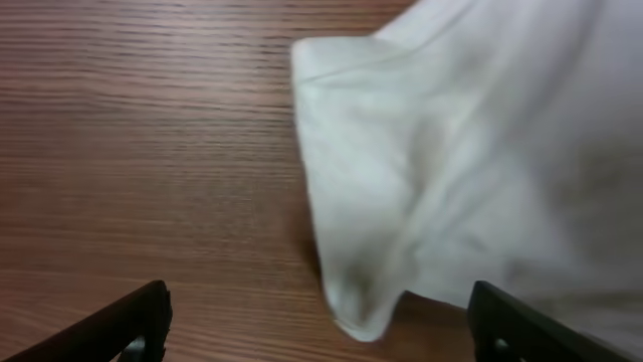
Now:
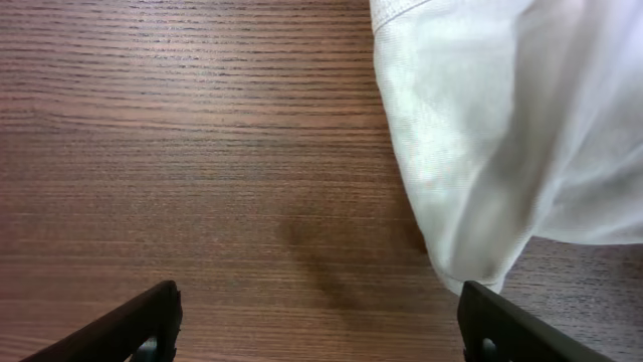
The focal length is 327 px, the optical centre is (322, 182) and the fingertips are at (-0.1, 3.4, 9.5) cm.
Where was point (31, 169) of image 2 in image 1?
[79, 147]
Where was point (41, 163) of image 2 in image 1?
[88, 142]
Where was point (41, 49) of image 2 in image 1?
[88, 28]
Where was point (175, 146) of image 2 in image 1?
[214, 126]
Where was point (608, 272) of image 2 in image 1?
out of view
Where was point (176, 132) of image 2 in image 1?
[216, 111]
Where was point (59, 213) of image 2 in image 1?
[106, 192]
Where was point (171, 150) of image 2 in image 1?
[210, 130]
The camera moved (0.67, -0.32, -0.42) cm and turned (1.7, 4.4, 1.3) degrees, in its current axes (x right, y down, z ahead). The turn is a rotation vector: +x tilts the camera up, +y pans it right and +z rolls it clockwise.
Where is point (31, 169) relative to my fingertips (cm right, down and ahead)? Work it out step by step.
In image 1: (79, 147)
Lens distortion: small
Without the rotation = (79, 147) rotated by (-1.7, -4.4, -1.3) degrees = (38, 161)
Shift in y = 161 - 169 = -8 px, too small to triangulate
Depth ≈ 15.4 cm
Right of the camera ≈ -13.9 cm
Down from the camera ≈ -0.6 cm
From the fingertips = (right, down, depth) - fingertips = (-13.9, -0.6, 15.4) - (-0.1, 3.4, 9.5) = (-13.8, -4.0, 5.9) cm
Between the fingers? no
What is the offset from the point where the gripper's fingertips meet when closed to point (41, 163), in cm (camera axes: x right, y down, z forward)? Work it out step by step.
In image 1: (88, 142)
Lens distortion: small
Without the rotation = (88, 142) rotated by (-1.7, -4.4, -1.3) degrees = (48, 156)
Shift in x = 48 - 41 = 7 px, too small to triangulate
Depth ≈ 15.3 cm
Right of the camera ≈ -13.3 cm
Down from the camera ≈ -0.9 cm
From the fingertips = (right, down, depth) - fingertips = (-13.3, -0.9, 15.3) - (-0.1, 3.4, 9.5) = (-13.2, -4.3, 5.8) cm
Between the fingers? no
